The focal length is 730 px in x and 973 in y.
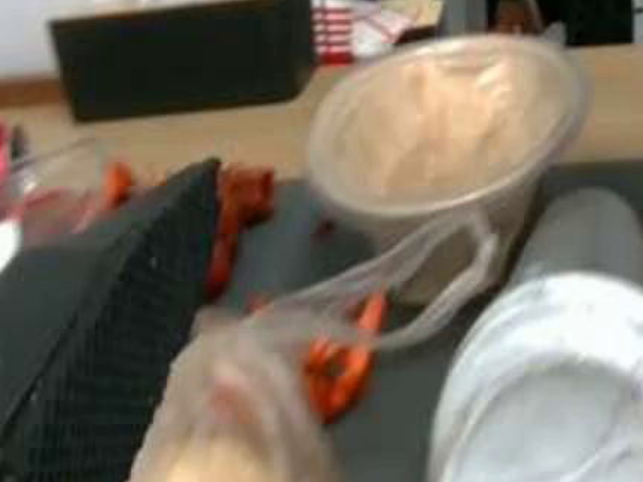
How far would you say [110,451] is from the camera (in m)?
0.091

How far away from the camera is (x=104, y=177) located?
1.542 ft

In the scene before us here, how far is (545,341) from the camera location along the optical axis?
0.180 meters

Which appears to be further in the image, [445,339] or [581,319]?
[445,339]

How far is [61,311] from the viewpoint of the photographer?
8.7 cm

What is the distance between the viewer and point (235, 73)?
2.247 ft

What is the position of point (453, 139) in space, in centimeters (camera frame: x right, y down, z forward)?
(8.3, -4.8, 44.7)

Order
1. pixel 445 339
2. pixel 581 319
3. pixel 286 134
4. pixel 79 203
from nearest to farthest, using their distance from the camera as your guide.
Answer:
pixel 581 319 < pixel 445 339 < pixel 79 203 < pixel 286 134

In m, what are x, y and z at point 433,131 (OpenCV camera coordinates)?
(0.071, -0.051, 0.448)

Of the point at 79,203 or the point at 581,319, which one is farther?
the point at 79,203

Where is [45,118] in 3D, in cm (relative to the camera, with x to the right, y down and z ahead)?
(-26.8, -9.4, 77.3)

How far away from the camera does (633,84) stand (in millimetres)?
576

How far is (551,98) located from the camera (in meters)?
0.406

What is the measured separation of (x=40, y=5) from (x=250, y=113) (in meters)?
0.259

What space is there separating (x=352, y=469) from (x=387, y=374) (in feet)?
0.160

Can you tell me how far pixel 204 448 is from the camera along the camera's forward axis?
22.8 cm

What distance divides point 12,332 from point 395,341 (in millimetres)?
266

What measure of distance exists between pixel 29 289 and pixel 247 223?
393 mm

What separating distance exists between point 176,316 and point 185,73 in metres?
0.609

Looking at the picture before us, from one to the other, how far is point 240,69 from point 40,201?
0.827ft

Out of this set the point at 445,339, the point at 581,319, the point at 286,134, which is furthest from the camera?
the point at 286,134

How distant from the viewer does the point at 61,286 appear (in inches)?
3.60
